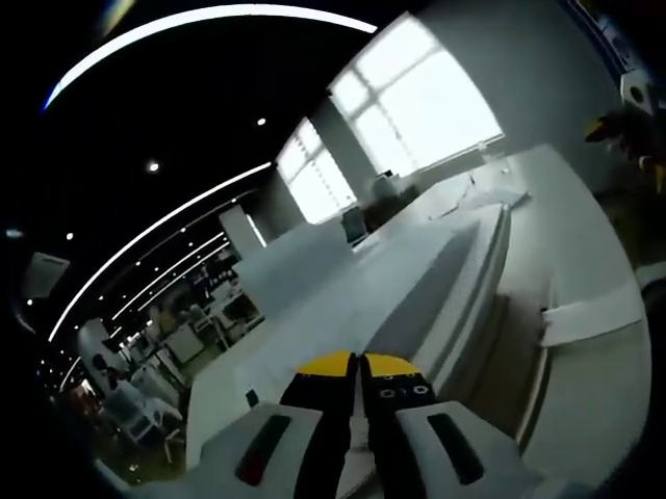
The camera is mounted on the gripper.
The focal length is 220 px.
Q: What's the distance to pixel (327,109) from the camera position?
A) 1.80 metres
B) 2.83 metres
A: B)
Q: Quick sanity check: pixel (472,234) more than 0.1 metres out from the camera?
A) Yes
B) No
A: A)
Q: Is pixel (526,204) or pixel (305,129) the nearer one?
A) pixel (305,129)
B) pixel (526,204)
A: B)
